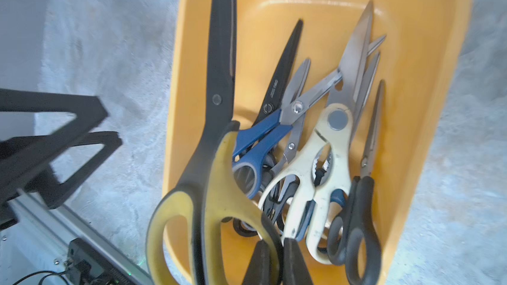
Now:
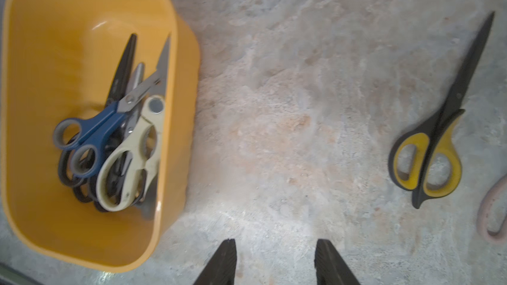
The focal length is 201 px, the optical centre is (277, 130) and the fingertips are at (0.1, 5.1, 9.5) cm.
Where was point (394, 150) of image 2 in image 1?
out of view
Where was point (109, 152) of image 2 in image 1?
[266, 172]
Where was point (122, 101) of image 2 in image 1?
[287, 110]
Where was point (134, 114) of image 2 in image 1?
[297, 128]
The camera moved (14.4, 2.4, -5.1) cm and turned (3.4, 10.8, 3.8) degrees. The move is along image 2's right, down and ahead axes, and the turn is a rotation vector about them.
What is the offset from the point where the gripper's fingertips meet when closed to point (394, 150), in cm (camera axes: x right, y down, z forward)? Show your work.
In image 1: out of view, so can't triangulate
Depth by eye ~ 19.8 cm
Right of the camera ~ 11.6 cm
Down from the camera ~ 1.8 cm
Offset = (right, down, depth) - fingertips = (11.6, 1.8, 19.8) - (0.1, 5.1, 9.5) = (11.5, -3.3, 10.3) cm
Would the fingertips close on that exact spot? no
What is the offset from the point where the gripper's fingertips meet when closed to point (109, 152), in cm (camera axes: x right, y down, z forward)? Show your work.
In image 1: (266, 172)
Lens distortion: small
With the camera's turn undone = (266, 172) rotated by (-3.4, -10.8, -3.8) degrees = (230, 188)
Disparity in x = 230 - 109 = 121 px
Pixels from centre = 230 - 277 = -47 px
Depth = (focal length * move right - pixels from centre * move ahead) / disparity = (201 * 14.4 - (-47) * (-5.1)) / 121 = (2894.4 - 239.7) / 121 = 2654.7 / 121 = 21.9 cm
Right of the camera ~ -18.3 cm
Down from the camera ~ 2.2 cm
Offset = (right, down, depth) - fingertips = (-18.3, 2.2, 21.9) - (0.1, 5.1, 9.5) = (-18.4, -2.9, 12.4) cm
Would the fingertips close on that exact spot? no
